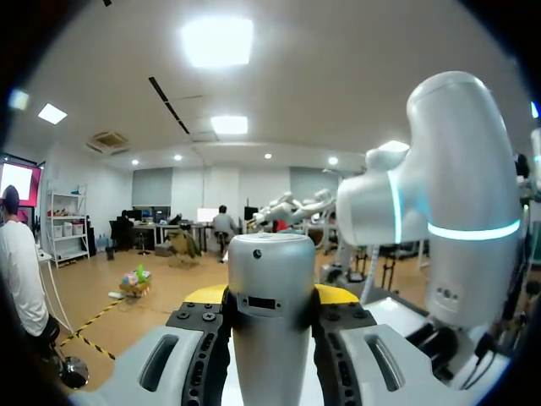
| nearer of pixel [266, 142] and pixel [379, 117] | pixel [379, 117] |
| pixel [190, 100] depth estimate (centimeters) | 195 |
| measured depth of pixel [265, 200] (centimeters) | 480 |
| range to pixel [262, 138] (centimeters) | 352 |
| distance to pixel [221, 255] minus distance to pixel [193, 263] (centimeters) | 81 |
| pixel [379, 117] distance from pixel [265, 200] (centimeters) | 342 |
